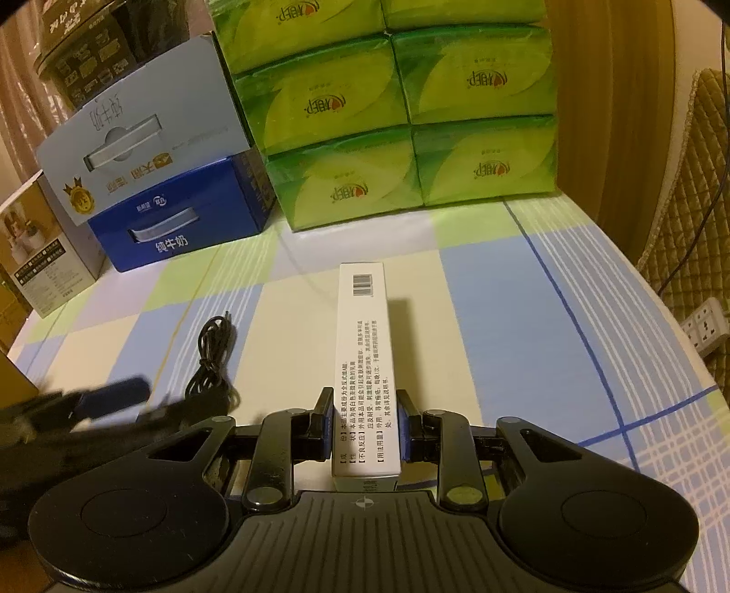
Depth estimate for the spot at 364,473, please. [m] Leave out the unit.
0.106

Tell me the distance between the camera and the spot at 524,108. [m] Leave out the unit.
0.224

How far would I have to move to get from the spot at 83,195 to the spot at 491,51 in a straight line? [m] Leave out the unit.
0.443

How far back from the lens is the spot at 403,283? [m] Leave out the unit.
0.243

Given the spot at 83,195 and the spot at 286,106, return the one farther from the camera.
spot at 83,195

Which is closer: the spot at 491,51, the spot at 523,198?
spot at 491,51

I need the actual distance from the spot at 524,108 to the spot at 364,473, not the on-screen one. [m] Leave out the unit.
0.288

